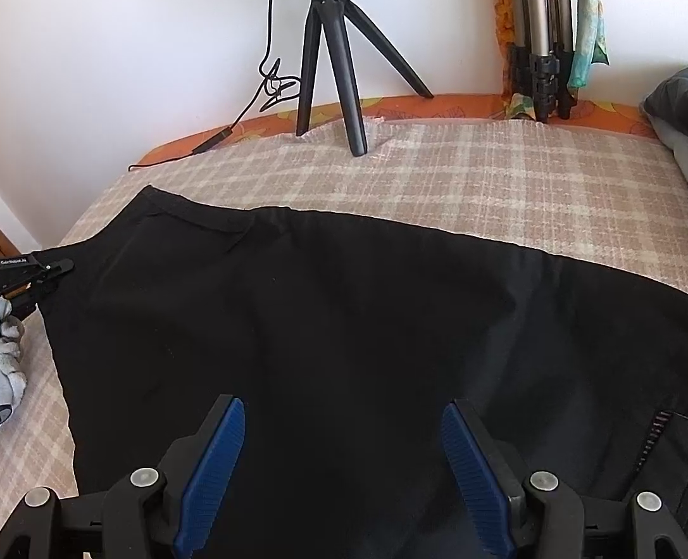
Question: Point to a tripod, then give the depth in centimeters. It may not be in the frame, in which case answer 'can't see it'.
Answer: (328, 18), 30 centimetres

